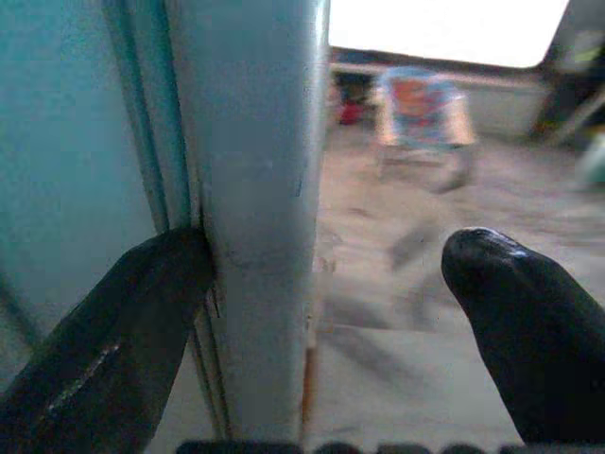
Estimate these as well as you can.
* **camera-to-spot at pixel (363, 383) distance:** 0.888 meters
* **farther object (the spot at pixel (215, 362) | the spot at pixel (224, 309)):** The spot at pixel (215, 362)
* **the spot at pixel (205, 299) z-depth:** 0.111 meters
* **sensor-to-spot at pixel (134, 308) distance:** 0.064 meters
